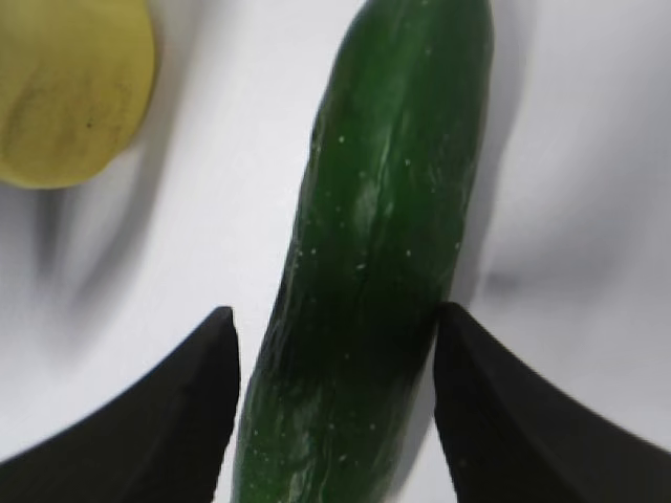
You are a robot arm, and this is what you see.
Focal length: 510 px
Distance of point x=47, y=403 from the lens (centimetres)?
about 21.0 centimetres

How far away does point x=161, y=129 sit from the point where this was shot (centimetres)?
about 16.4 centimetres

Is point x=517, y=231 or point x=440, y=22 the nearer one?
point x=440, y=22

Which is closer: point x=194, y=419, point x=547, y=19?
point x=194, y=419

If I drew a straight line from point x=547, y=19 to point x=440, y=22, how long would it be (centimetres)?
about 4.0 centimetres

